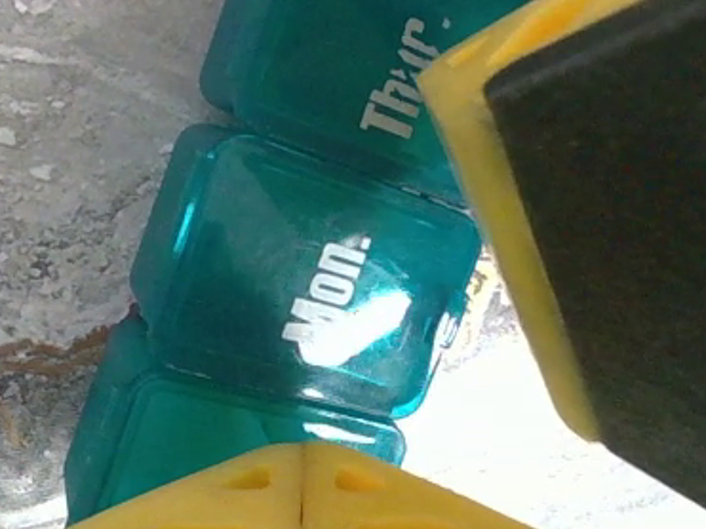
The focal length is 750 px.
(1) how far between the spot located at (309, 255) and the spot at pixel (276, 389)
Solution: 17 mm.
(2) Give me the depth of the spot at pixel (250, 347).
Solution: 92 mm.
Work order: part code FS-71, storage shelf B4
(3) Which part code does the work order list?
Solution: FS-71
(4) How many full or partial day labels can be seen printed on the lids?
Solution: Two labels
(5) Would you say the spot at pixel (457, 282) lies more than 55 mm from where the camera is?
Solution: Yes.
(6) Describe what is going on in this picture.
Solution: A see-through plastic organizer with hinged lids lies on a mottled grey and white surface, with bright light glaring off it. Yellow parts, probably belonging to a gripper, reach in from the bottom and the right, and a large dark area fills much of the right side.
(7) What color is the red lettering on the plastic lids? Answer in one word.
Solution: White
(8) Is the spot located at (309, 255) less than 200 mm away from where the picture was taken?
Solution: Yes.
